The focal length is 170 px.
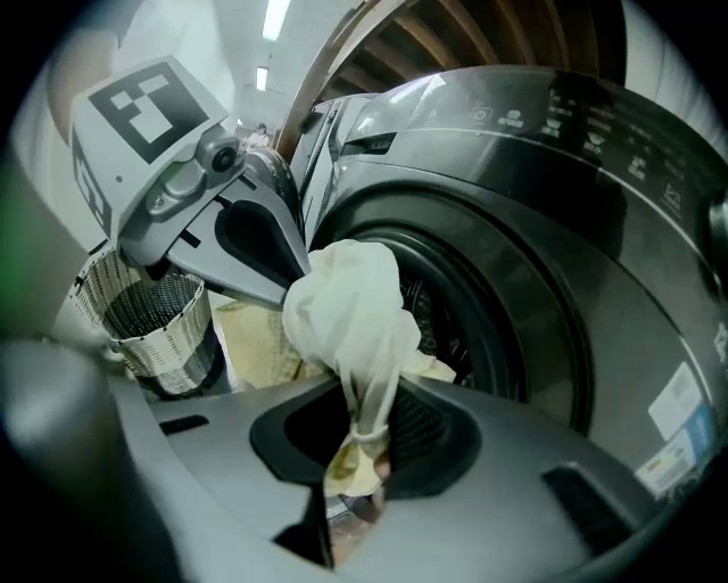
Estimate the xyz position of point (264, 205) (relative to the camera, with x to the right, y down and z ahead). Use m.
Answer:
(-0.082, -0.064, 0.116)

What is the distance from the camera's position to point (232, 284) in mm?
90

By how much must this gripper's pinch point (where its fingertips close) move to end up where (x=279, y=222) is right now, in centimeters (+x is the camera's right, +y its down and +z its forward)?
(-6.5, -10.5, 1.9)

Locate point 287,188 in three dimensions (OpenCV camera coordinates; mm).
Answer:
(-157, -189, 287)

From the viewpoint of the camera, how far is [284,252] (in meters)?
0.128

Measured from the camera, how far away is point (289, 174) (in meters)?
0.292

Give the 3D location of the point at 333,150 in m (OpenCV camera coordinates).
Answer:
(-0.123, -0.483, 0.513)

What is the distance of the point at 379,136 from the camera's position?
17.7 centimetres

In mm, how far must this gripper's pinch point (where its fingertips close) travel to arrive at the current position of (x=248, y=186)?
157

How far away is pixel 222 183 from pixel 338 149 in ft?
1.902

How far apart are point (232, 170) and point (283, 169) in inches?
10.08

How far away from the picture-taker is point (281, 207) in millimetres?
130

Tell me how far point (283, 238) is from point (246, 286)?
0.164 ft

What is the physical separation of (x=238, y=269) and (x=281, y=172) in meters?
0.300

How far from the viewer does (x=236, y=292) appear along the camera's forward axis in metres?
0.092

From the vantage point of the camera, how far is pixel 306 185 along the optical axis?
0.625 meters

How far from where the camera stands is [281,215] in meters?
0.129

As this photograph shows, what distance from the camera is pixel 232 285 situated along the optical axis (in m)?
0.090

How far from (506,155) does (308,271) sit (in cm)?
16.1

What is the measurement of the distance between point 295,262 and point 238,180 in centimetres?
8.0
